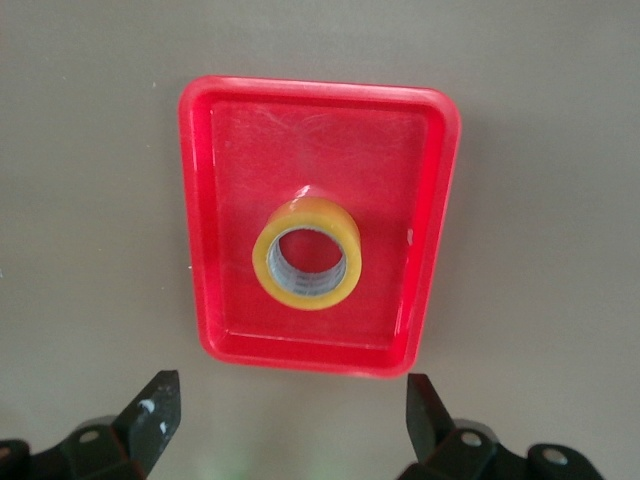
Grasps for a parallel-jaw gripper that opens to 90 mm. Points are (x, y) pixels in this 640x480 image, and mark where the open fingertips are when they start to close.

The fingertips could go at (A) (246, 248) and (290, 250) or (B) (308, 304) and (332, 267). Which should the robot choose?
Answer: A

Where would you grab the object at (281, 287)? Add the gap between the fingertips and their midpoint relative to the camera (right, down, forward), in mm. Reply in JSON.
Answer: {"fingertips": [[250, 235], [287, 245]], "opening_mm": 42, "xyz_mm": [-58, -1, 423]}

